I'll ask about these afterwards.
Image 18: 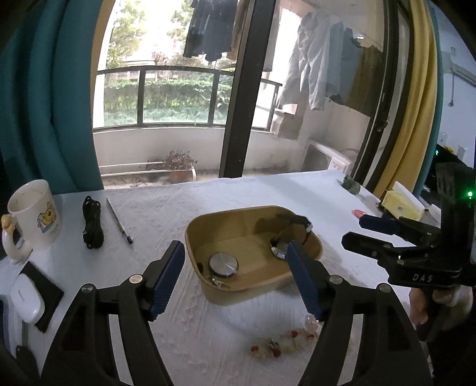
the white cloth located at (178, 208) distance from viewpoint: 12.6in
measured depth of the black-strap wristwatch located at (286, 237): 10.9in
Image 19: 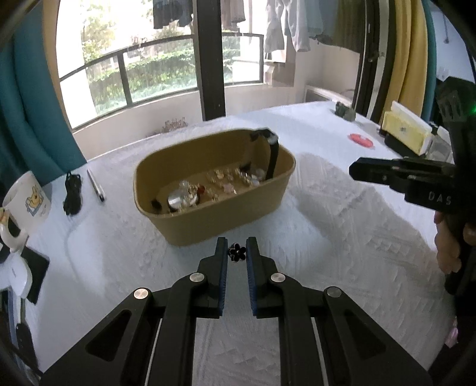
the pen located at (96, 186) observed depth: 9.4in
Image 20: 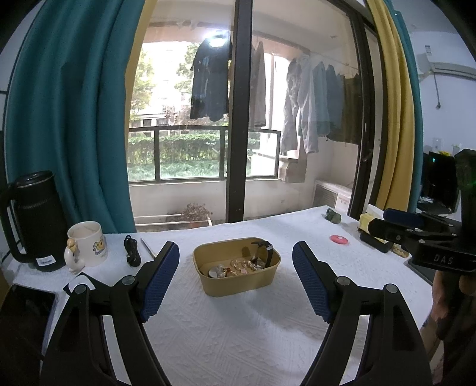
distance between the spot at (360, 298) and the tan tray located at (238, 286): 10.9in
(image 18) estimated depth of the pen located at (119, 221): 9.9in
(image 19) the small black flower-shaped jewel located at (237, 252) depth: 4.7in
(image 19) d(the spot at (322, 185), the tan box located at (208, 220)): 6.4in
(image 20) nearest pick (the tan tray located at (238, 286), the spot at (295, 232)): The tan tray located at (238, 286)
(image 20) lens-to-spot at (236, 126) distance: 24.0in
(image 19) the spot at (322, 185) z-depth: 9.0in
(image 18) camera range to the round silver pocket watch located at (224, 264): 8.5in
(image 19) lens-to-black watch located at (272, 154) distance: 7.2in
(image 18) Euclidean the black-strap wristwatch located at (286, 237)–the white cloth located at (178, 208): 7.6in
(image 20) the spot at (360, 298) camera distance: 2.2in
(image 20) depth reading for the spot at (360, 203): 38.6in
